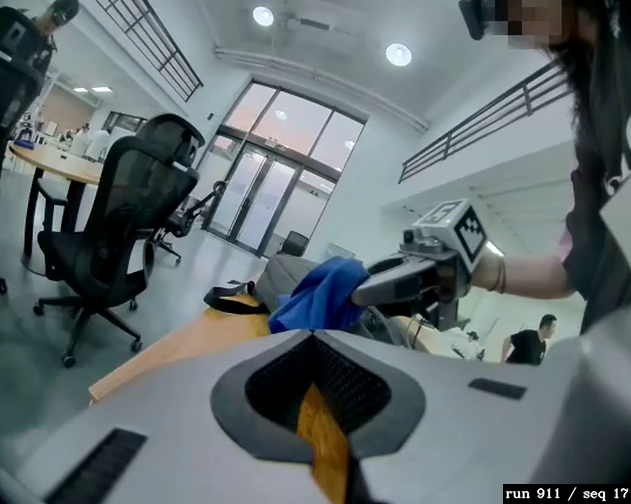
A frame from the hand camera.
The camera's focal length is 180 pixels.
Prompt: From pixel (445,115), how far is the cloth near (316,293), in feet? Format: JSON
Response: {"estimate_ft": 15.8}

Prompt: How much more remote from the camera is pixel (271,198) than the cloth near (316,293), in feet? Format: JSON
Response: {"estimate_ft": 12.9}

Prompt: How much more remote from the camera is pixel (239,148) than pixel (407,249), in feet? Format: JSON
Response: {"estimate_ft": 12.0}

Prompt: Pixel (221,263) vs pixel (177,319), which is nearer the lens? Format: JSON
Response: {"estimate": "pixel (177,319)"}

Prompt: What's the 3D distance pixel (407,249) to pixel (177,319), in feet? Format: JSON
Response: {"estimate_ft": 5.0}

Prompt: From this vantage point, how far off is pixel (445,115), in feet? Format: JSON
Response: {"estimate_ft": 8.9}

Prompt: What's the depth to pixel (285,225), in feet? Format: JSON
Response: {"estimate_ft": 13.7}

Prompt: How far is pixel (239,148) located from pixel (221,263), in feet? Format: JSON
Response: {"estimate_ft": 10.2}

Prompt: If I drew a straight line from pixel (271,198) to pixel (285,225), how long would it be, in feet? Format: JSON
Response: {"estimate_ft": 2.5}

